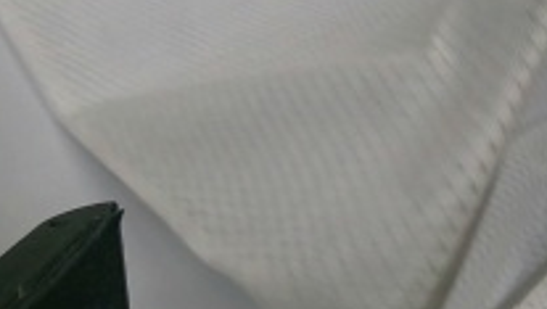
Q: Quick one: depth of the spot at (x=284, y=265), in m? Leave out the unit.
A: 0.258
Q: Verify: the spot at (x=532, y=254) has smaller depth from the camera than the spot at (x=77, y=9). Reply YES or NO.
A: YES.
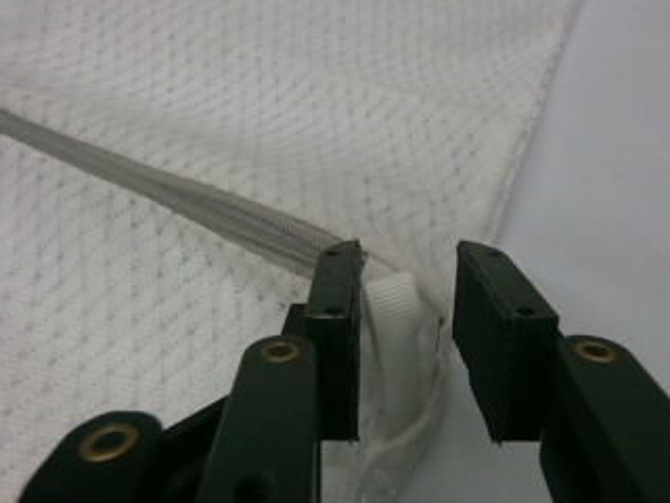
Q: Quick one: depth of the spot at (x=32, y=130), in m? Leave out the unit.
A: 0.160
Q: Verify: the spot at (x=137, y=38) has smaller depth from the camera than the spot at (x=91, y=189). Reply YES or NO.
A: NO.
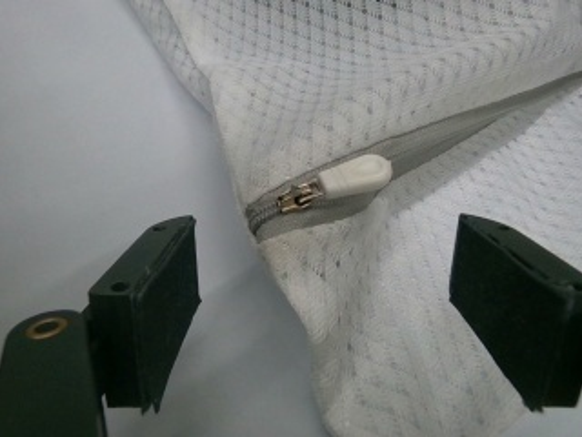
Q: Quick one: depth of the spot at (x=139, y=304), in m? Leave out the unit.
A: 0.065
Q: Verify: the spot at (x=559, y=157) has smaller depth from the camera than the spot at (x=44, y=328). Reply YES or NO.
A: NO.
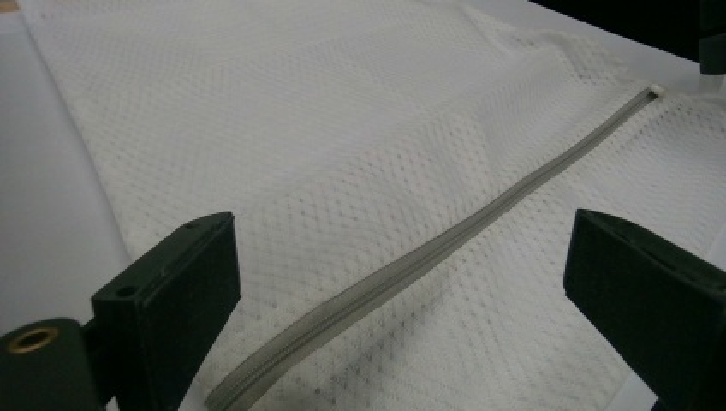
Q: Quick one: depth of the spot at (x=170, y=17), in m? Leave out the unit.
A: 0.347
Q: Verify: the spot at (x=358, y=105) has smaller depth from the camera than the spot at (x=618, y=86). Reply YES or NO.
A: YES.
